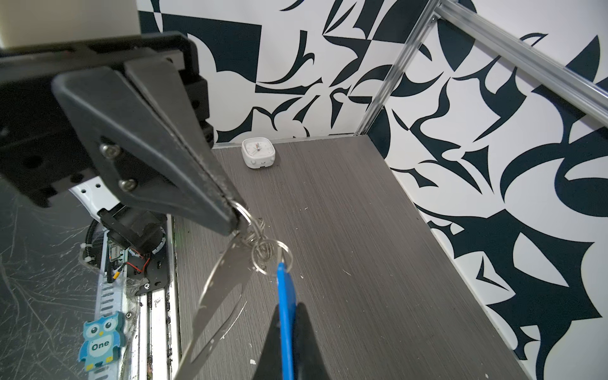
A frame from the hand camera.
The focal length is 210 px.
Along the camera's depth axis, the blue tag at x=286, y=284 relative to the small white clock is closer.
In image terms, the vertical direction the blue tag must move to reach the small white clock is up.
